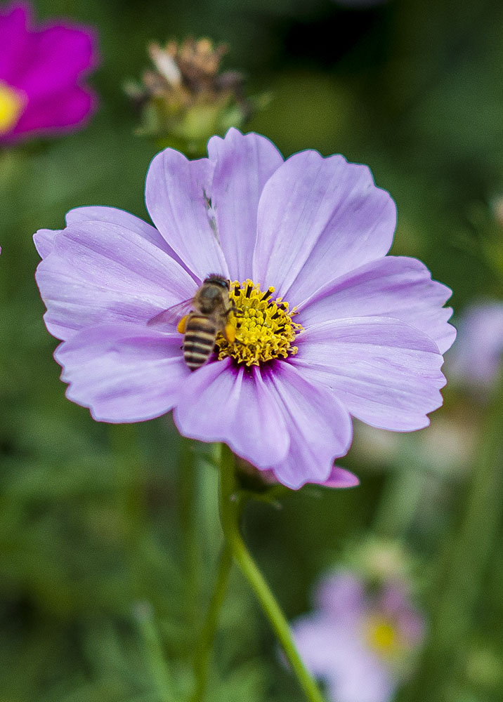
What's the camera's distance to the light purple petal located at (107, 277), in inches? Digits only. 6
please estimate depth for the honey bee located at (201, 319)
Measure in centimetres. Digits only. 16
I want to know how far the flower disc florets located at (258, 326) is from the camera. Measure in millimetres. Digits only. 174
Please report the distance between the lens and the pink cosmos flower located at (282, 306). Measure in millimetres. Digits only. 177
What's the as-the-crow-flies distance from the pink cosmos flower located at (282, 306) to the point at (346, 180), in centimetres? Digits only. 2
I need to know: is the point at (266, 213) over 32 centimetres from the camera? no
